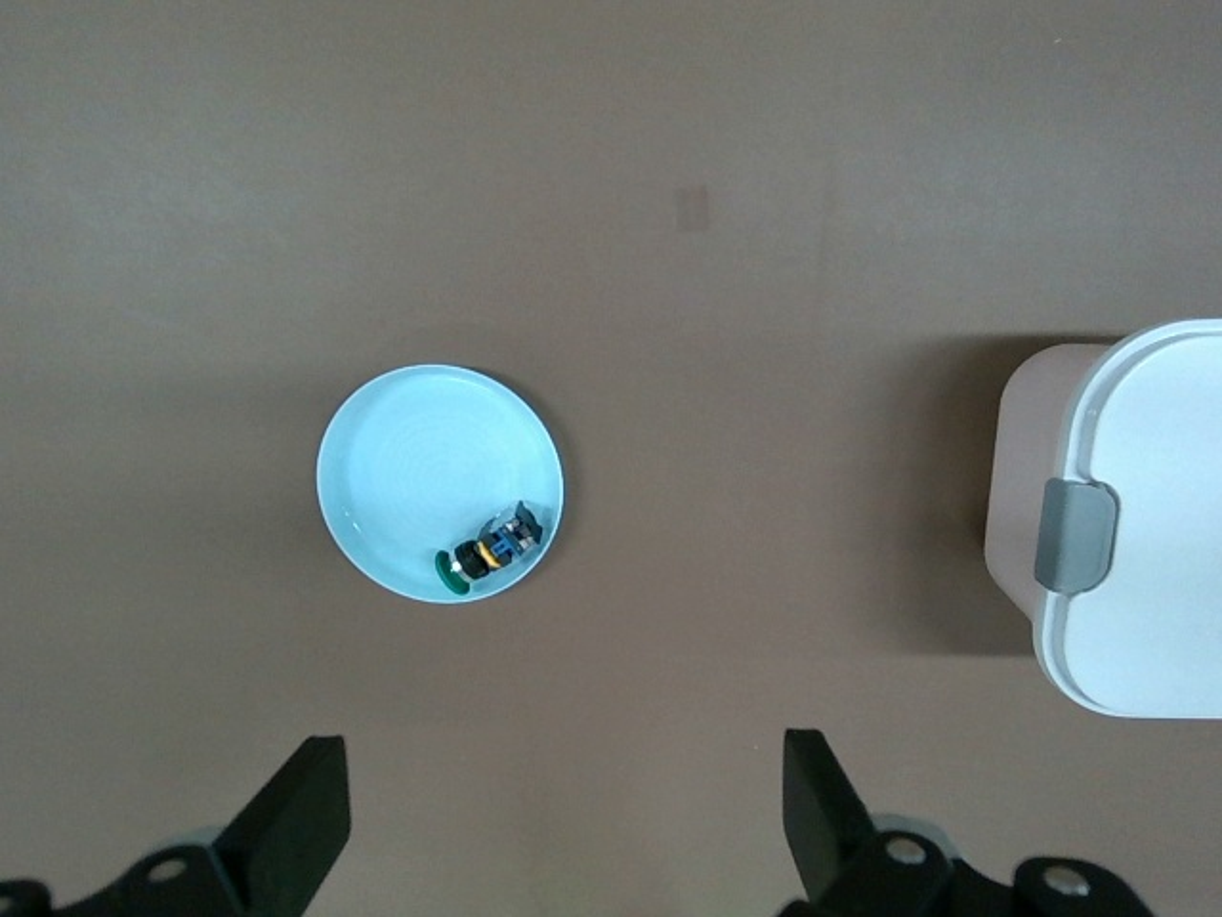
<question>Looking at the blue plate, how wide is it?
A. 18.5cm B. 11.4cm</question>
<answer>A</answer>
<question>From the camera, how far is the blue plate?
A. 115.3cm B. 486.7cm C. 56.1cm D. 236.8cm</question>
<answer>C</answer>
